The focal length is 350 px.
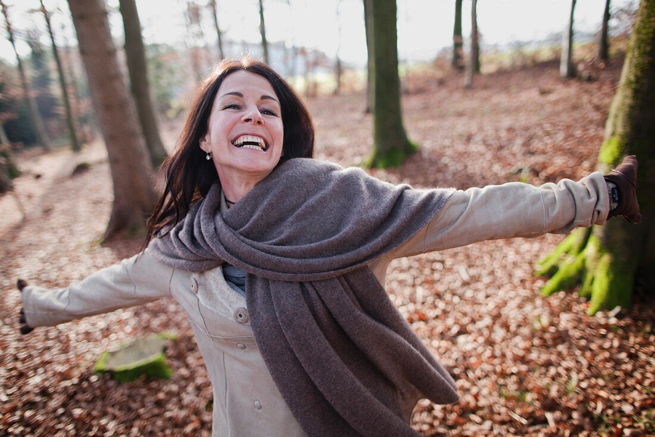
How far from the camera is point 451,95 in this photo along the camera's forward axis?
14820 millimetres

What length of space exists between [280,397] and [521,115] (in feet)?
31.5

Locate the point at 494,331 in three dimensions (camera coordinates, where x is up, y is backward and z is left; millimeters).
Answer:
(-1103, -3385, -1637)

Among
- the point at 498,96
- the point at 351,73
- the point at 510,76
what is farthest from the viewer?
the point at 351,73

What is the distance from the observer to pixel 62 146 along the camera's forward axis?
22312mm

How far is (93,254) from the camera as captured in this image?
18.4 feet

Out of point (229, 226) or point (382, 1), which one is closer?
point (229, 226)

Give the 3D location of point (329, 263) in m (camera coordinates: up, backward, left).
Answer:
(-0.20, -1.50, -0.01)

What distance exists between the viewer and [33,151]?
758 inches

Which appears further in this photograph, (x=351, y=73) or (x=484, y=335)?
(x=351, y=73)

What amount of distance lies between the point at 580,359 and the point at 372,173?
215 inches

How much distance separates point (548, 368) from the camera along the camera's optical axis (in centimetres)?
281

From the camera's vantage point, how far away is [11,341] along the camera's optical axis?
136 inches

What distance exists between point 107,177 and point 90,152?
931cm

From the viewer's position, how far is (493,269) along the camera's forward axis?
425 centimetres

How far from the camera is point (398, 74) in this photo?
777 cm

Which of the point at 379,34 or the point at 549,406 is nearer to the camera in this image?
the point at 549,406

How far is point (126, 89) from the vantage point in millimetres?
5527

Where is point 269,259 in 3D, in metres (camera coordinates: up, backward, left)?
(-0.18, -1.55, 0.26)

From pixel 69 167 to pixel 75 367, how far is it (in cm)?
1446

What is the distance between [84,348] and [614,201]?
4.45m

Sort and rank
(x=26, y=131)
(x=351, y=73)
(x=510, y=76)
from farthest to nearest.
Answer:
(x=351, y=73) → (x=26, y=131) → (x=510, y=76)

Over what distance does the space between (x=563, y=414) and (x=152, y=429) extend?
320 centimetres
